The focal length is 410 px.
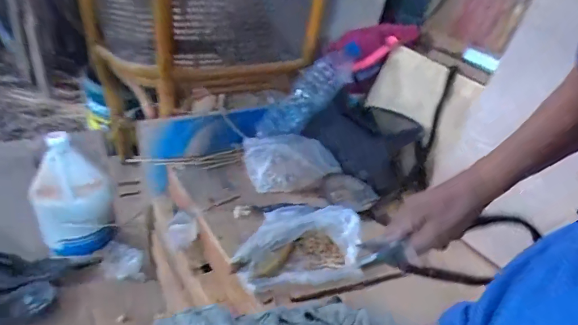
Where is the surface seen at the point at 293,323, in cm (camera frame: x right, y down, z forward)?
(0.4, 14.7, 37.9)

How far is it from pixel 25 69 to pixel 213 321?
8.060ft

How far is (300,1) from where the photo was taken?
3.325ft

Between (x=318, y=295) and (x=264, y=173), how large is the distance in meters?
0.267

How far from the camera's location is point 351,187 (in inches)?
29.42

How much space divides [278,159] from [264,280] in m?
0.269

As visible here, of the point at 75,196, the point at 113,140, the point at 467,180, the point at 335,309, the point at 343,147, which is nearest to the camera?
the point at 335,309

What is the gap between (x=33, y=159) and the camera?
1.219 meters

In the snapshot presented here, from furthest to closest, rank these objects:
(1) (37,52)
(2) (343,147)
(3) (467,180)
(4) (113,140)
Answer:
1. (1) (37,52)
2. (4) (113,140)
3. (2) (343,147)
4. (3) (467,180)

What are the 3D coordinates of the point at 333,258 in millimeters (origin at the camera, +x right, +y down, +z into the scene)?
(63, 138, 594)

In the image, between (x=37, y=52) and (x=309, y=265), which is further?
(x=37, y=52)

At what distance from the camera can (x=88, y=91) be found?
156.8 centimetres

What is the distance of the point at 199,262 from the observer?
65.5 centimetres

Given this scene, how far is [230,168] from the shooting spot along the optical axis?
0.780 m

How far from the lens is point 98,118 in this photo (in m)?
1.608

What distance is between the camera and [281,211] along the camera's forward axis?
2.142 ft

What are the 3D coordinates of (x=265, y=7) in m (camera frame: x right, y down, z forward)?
(-0.056, -0.368, 0.986)

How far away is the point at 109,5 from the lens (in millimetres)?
1079

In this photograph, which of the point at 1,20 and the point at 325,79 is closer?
the point at 325,79

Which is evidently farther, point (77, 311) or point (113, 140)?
point (113, 140)

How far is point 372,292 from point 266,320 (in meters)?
0.206

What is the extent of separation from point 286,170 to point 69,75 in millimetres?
1774

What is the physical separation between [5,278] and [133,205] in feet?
1.230
